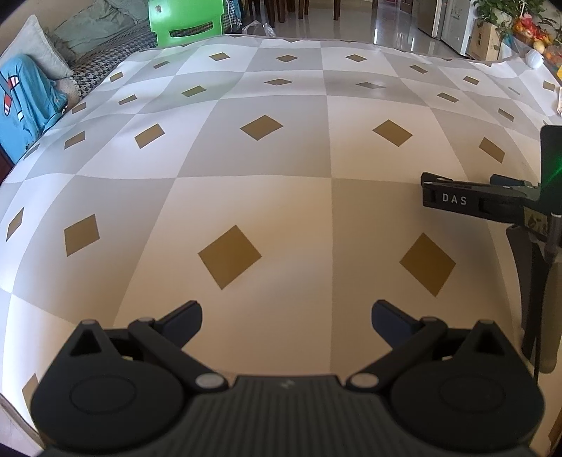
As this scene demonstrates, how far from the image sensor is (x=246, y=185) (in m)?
0.26

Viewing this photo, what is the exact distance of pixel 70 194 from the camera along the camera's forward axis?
0.25 metres

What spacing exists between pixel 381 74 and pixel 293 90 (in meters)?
0.24

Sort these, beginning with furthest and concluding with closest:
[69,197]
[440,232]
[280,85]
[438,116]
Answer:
[280,85] > [438,116] > [69,197] > [440,232]

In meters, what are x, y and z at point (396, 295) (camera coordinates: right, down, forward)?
(0.086, 0.041, 0.189)

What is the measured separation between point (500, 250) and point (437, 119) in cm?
22.9

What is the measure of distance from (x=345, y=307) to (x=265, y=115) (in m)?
0.28

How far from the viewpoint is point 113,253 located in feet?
0.70

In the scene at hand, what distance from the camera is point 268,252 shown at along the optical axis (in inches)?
8.50

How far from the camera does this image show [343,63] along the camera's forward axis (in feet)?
1.61

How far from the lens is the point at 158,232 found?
231 millimetres

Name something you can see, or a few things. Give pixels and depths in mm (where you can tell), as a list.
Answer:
- checkered tablecloth (281, 197): 247 mm
- black body marked DAS (471, 200): 153 mm
- blue garment (25, 102)

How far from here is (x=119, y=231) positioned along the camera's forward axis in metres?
0.23

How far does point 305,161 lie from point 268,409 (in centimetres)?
25.8

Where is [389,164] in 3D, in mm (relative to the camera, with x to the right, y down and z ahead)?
(114, -86, 267)

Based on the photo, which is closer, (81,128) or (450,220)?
(450,220)

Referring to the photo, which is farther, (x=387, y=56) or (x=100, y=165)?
(x=387, y=56)

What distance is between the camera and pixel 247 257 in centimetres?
21.4
